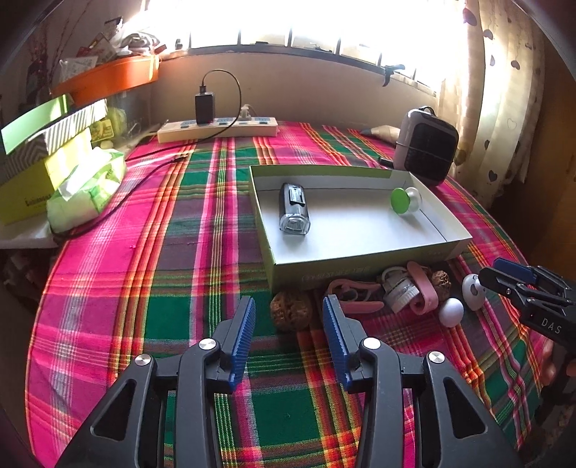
Q: Give me the range from the camera to the pink clip @ (360, 307). Answer in millimetres. Answer in JSON.
A: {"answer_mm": 152}
Q: Which has the lower depth value, the surface at (172, 289) or the surface at (233, 252)? Answer in JSON.
A: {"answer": "surface at (172, 289)"}
Q: Estimate how far from the lens the surface at (276, 366) is. Answer in millimetres. Answer in JSON.
A: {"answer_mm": 129}
Q: Which one's further back, the surface at (382, 161) or the surface at (264, 343)? Answer in JSON.
A: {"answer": "surface at (382, 161)"}
